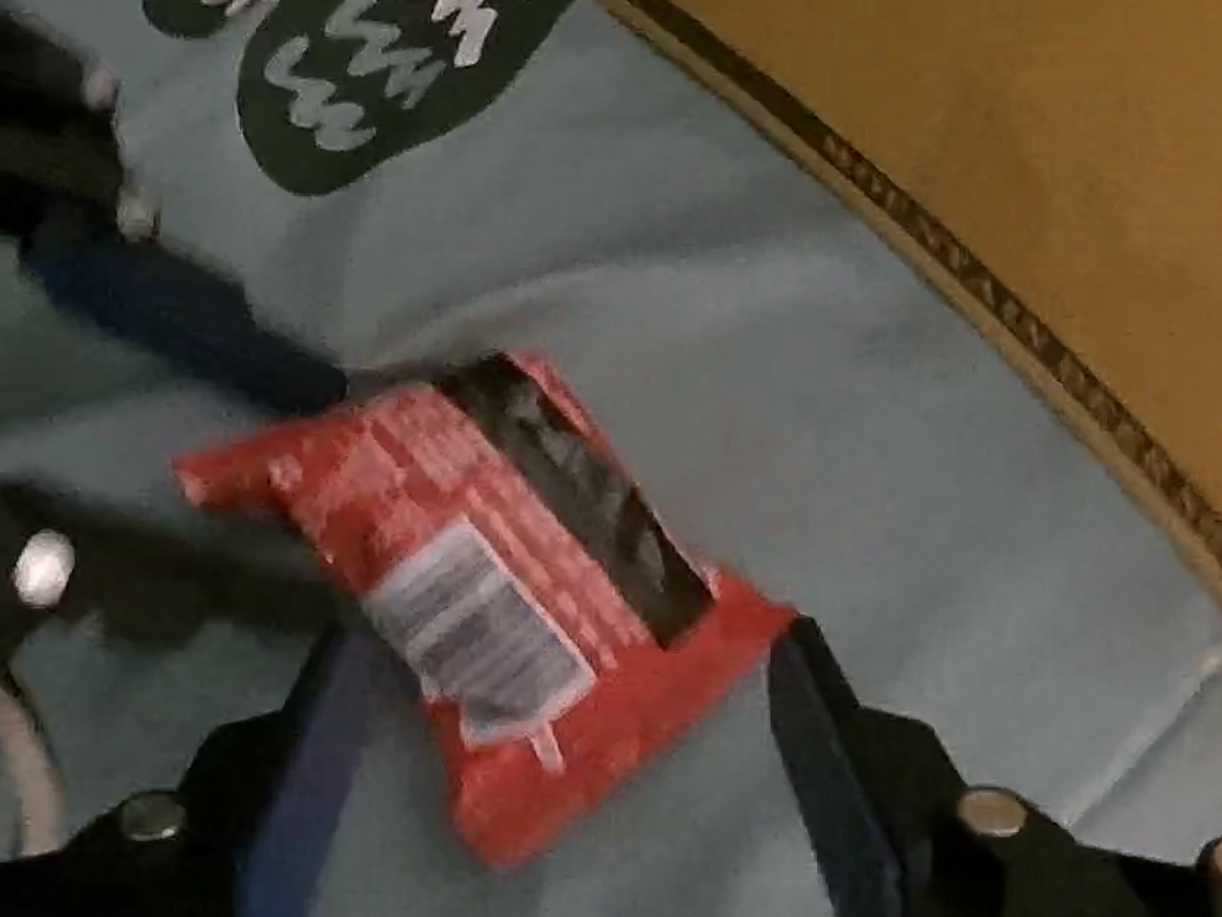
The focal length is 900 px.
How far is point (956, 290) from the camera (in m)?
0.176
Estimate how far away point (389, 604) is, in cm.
13.0
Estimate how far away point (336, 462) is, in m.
0.137
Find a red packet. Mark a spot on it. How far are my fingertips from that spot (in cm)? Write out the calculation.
Where the fingertips would meet: pixel (580, 662), depth: about 12.9 cm
Red packet: pixel (490, 530), depth: about 13.4 cm
Forward = object depth - fingertip depth = 13.4 - 12.9 = 0.5 cm
Right of the fingertips: about -1.3 cm
Down from the fingertips: about -1.9 cm
Straight-line distance = sqrt(forward^2 + right^2 + down^2) = sqrt(0.5^2 + (-1.3)^2 + (-1.9)^2) = 2.4 cm
